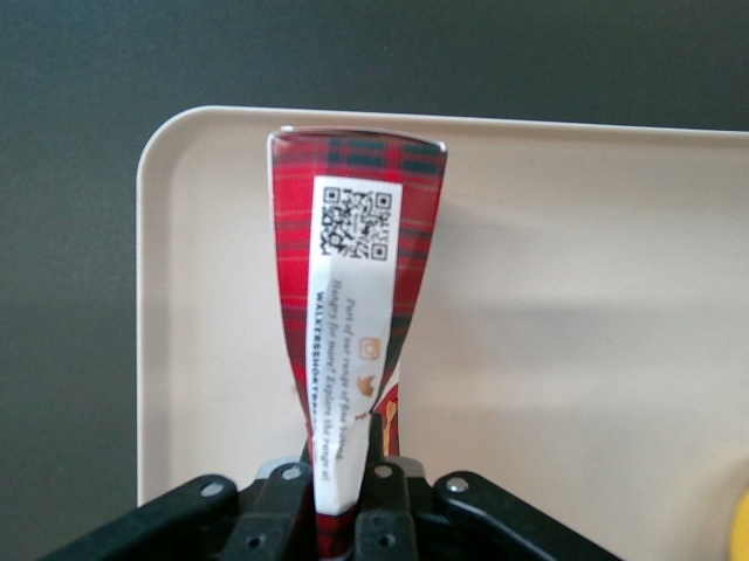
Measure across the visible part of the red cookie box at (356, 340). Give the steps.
Actual size ≈ 8.2 cm
Edge pixels: (356, 130), (356, 500)
Size in the image = 500 − 130 = 370 px
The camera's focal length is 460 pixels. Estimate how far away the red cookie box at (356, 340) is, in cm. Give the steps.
Distance from the camera = focal length × actual size / size in the image = 460 × 8.2 / 370 = 10.2 cm
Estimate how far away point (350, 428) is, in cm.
10.0
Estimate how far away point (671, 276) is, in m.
0.23
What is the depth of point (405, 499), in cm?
10.3
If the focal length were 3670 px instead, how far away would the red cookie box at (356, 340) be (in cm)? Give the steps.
Distance from the camera = focal length × actual size / size in the image = 3670 × 8.2 / 370 = 81.3 cm
